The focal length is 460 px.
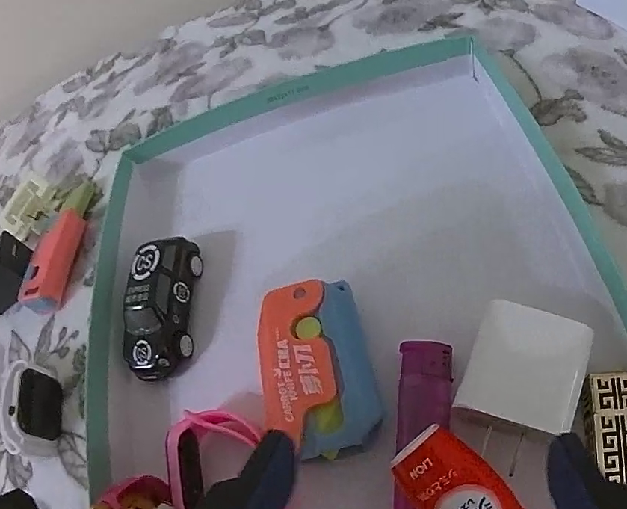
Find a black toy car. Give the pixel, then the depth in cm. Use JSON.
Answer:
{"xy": [161, 309], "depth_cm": 20.9}

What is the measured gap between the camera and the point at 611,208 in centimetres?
18.9

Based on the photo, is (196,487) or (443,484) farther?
(196,487)

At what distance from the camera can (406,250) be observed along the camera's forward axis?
0.208m

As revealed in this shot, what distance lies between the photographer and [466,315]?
18.2 centimetres

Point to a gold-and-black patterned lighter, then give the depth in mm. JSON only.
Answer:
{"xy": [619, 432], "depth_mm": 124}

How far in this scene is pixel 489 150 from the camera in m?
0.226

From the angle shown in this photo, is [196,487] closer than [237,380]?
Yes

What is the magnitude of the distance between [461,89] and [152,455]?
0.262 metres

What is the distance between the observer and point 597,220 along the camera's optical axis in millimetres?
189

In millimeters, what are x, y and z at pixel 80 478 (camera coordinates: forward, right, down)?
(205, -134, 112)

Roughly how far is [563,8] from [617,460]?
33.6 centimetres

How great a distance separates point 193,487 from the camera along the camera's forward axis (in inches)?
6.67

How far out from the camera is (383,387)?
6.99 inches

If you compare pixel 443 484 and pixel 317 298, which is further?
pixel 317 298

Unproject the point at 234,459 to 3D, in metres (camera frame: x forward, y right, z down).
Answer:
(0.182, -0.037, 0.085)

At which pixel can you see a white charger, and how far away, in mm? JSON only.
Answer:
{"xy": [525, 380], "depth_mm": 137}

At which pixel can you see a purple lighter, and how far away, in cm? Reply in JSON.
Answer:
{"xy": [426, 387], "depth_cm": 16.1}

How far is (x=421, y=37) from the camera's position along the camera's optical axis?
30.6cm

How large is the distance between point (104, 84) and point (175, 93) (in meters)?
0.143

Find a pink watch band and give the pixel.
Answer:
[188,463]

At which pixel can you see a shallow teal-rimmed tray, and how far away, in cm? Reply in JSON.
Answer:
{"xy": [290, 88], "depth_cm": 26.8}

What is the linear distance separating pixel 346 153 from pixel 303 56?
0.127m
